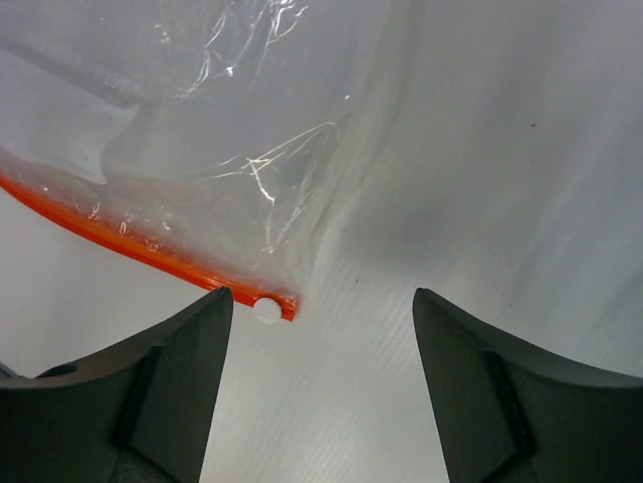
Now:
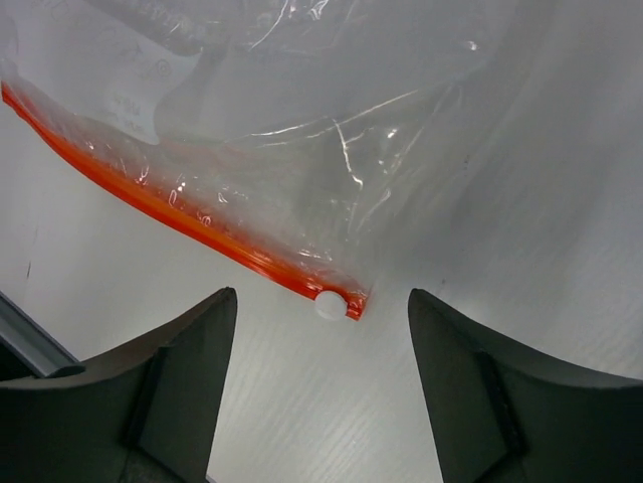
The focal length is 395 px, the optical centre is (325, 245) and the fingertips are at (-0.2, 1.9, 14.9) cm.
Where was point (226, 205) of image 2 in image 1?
[170, 232]
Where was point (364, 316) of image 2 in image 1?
[297, 317]
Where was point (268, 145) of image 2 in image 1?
[199, 179]
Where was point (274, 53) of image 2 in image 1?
[200, 104]
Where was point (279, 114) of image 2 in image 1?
[207, 153]
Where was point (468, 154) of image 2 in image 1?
[362, 175]
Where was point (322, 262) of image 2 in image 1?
[255, 273]
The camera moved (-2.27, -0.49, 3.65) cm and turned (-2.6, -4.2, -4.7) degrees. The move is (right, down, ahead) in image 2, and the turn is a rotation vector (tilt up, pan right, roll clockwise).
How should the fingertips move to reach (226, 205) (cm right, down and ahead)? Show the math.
Match in image 1: (170, 232)
Lens distortion: small
With the camera's turn undone = (170, 232) rotated by (2.6, 4.2, 4.7) degrees = (204, 203)
Disparity in x = 204 - 226 = -22 px
Pixels from centre = 204 - 325 = -121 px
Depth = (focal length * move right - pixels from centre * move ahead) / disparity = (395 * (-2.27) - (-121) * 3.65) / (-22) = (-896.65 - (-441.65)) / (-22) = -455 / (-22) = 20.7 cm
Right of the camera = (x - centre x) * depth / focal length = (226 - 325) * 20.7 / 395 = -5.2 cm
Down from the camera = (y - centre y) * depth / focal length = (205 - 245) * 20.7 / 395 = -2.1 cm
From the fingertips = (right, down, depth) - fingertips = (-5.2, -2.1, 20.7) - (-0.2, 1.9, 14.9) = (-5.0, -4.0, 5.8) cm
Is that point where the fingertips would close? no
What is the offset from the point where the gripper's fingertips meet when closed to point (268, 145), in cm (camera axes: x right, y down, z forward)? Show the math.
Match in image 1: (199, 179)
Lens distortion: small
With the camera's turn undone = (199, 179) rotated by (2.6, 4.2, 4.7) degrees = (236, 153)
Disparity in x = 236 - 268 = -32 px
Pixels from centre = 236 - 325 = -89 px
Depth = (focal length * move right - pixels from centre * move ahead) / disparity = (395 * (-2.27) - (-89) * 3.65) / (-32) = (-896.65 - (-324.85)) / (-32) = -571.8 / (-32) = 17.9 cm
Right of the camera = (x - centre x) * depth / focal length = (268 - 325) * 17.9 / 395 = -2.6 cm
Down from the camera = (y - centre y) * depth / focal length = (145 - 245) * 17.9 / 395 = -4.5 cm
From the fingertips = (right, down, depth) - fingertips = (-2.6, -4.5, 17.9) - (-0.2, 1.9, 14.9) = (-2.4, -6.4, 3.0) cm
Is that point where the fingertips would close? no
